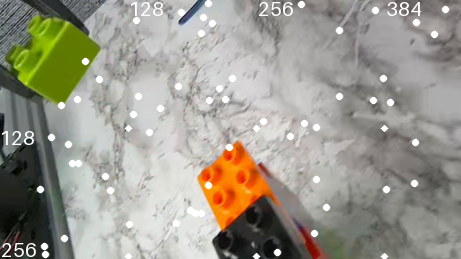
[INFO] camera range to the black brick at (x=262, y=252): 0.171 metres
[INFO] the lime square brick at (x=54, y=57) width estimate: 0.031 metres
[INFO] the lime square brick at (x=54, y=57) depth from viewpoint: 0.179 metres
